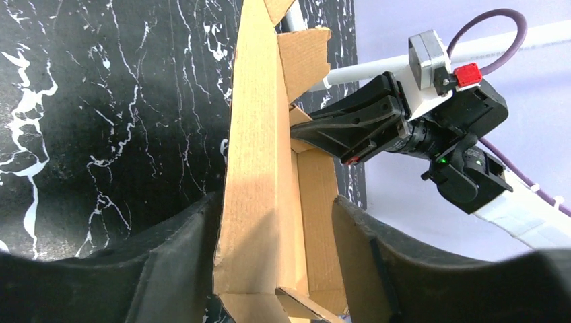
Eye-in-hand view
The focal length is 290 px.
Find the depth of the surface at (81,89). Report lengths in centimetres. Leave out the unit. 21.9
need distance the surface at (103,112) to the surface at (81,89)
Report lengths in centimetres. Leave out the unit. 2.3
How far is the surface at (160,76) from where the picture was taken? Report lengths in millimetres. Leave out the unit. 277
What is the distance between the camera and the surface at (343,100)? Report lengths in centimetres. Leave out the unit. 32.9
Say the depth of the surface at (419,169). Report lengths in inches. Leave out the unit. 29.5
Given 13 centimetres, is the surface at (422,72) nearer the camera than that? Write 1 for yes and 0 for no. 0
